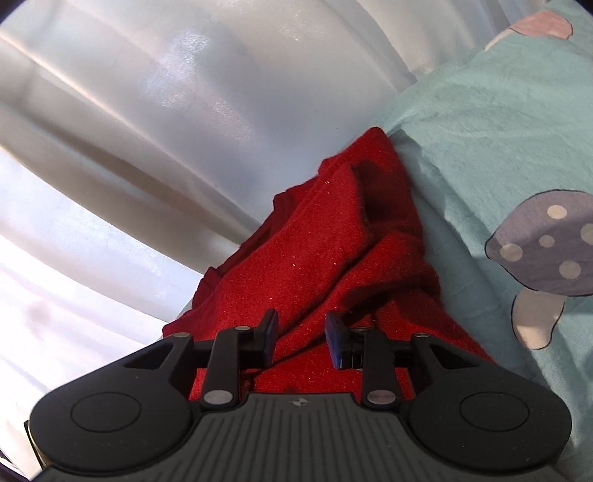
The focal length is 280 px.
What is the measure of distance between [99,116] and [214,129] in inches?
7.36

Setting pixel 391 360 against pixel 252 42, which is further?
pixel 252 42

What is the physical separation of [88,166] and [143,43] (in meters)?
0.214

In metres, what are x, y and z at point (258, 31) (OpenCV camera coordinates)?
(-0.058, -0.283, 0.262)

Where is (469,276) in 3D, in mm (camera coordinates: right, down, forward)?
(102, 14, 148)

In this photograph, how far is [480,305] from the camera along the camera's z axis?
13.4 cm

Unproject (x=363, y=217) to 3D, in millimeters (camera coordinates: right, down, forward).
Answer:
(41, -24, 183)

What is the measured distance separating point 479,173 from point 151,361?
227mm

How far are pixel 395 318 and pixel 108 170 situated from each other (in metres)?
0.449

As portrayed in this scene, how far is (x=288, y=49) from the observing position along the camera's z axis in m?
0.287

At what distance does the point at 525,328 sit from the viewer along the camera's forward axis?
105 mm

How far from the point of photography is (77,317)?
0.535 metres

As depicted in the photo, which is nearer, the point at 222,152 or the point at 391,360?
the point at 391,360

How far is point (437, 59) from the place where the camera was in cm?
30.0

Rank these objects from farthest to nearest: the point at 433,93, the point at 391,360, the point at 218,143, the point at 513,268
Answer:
1. the point at 218,143
2. the point at 433,93
3. the point at 513,268
4. the point at 391,360

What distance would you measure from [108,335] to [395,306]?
30.54 inches

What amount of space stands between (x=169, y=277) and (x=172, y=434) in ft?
1.752

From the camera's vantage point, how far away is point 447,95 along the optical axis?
8.87 inches

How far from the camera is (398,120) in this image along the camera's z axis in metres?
0.272

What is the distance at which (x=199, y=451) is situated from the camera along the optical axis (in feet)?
0.127

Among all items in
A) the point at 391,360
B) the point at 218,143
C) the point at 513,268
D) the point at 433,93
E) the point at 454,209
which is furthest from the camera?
the point at 218,143

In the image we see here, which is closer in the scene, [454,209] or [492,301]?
[492,301]

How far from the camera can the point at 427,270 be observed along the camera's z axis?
0.463ft
